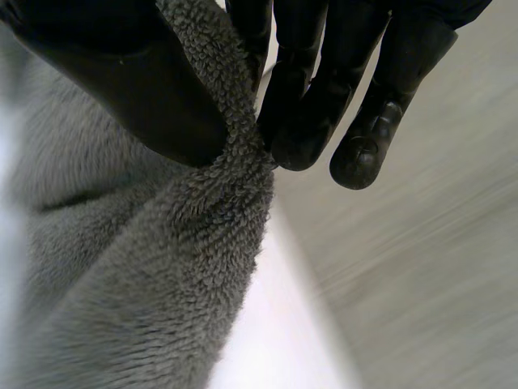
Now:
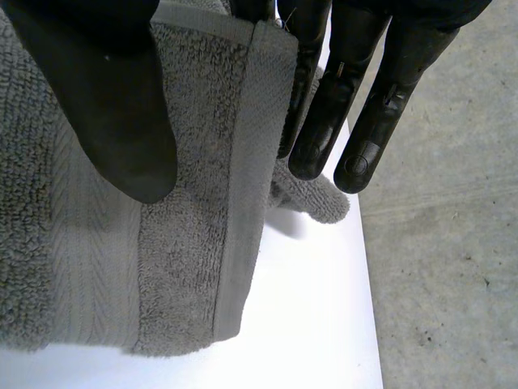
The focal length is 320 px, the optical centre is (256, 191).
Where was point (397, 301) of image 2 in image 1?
[371, 367]
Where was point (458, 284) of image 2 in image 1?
[411, 335]
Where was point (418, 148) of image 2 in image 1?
[339, 223]
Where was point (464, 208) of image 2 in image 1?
[390, 265]
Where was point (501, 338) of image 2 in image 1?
[460, 373]
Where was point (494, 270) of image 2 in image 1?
[431, 312]
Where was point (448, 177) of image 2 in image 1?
[369, 241]
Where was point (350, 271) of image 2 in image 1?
[320, 358]
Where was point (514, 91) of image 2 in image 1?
[388, 160]
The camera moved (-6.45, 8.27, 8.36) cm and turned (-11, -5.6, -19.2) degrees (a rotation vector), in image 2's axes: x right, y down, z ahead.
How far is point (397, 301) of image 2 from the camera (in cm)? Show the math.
Same point in image 1: (371, 367)
Lens distortion: small
Without the rotation = (371, 367) rotated by (11, 5.6, 19.2) degrees = (343, 329)
Disparity in x = 343 - 397 = -54 px
Pixels from centre = 343 - 256 = 87 px
Depth = (focal length * move right - pixels from centre * move ahead) / disparity = (320 * (-6.45) - 87 * 8.36) / (-54) = (-2064 - 727.32) / (-54) = -2791.32 / (-54) = 51.7 cm
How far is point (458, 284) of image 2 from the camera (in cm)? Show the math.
Same point in image 1: (411, 335)
Lens distortion: small
Without the rotation = (411, 335) rotated by (11, 5.6, 19.2) degrees = (392, 317)
Disparity in x = 392 - 458 = -66 px
Pixels from centre = 392 - 256 = 136 px
Depth = (focal length * move right - pixels from centre * move ahead) / disparity = (320 * (-6.45) - 136 * 8.36) / (-66) = (-2064 - 1136.96) / (-66) = -3200.96 / (-66) = 48.5 cm
